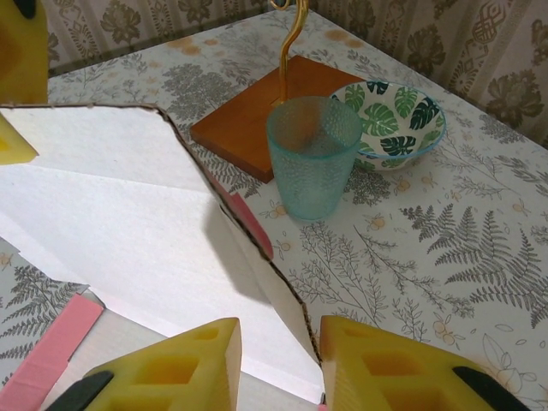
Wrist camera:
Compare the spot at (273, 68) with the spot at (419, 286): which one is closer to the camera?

the spot at (419, 286)

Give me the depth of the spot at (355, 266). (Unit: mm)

296 millimeters

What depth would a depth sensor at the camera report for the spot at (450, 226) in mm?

318 millimeters

